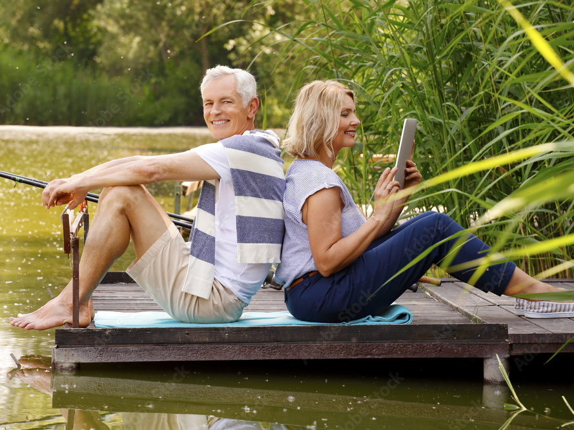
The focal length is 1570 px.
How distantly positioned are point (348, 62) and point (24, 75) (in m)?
34.6

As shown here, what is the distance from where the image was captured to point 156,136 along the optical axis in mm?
44187

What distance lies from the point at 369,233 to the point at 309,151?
461mm

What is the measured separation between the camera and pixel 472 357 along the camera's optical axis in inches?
221

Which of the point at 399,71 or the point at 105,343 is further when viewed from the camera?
the point at 399,71

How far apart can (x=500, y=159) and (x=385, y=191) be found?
2.63 meters

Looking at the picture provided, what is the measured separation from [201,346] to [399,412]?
71 cm

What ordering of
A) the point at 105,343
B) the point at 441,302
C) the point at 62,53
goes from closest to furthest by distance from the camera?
the point at 105,343 < the point at 441,302 < the point at 62,53

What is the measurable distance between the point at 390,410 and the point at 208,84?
1286 mm

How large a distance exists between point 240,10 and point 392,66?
53761 millimetres

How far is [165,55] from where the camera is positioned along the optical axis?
2489 inches

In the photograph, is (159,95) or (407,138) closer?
(407,138)

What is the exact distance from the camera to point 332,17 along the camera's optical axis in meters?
7.11

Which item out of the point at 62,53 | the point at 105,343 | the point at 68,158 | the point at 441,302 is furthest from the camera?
the point at 62,53

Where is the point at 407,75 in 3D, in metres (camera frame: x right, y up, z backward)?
(0.59, 0.68, -7.63)

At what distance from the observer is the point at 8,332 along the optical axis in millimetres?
6547

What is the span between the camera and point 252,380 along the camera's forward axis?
562 centimetres

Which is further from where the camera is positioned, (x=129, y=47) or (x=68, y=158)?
(x=129, y=47)

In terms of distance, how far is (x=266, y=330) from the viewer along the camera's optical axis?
5305mm

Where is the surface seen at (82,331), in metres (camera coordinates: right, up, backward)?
(-0.68, -0.39, -5.21)

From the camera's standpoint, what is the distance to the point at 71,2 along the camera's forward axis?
6203 centimetres

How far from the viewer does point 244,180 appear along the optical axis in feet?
16.8

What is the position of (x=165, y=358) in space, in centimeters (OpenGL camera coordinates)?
(-41, -48, -525)
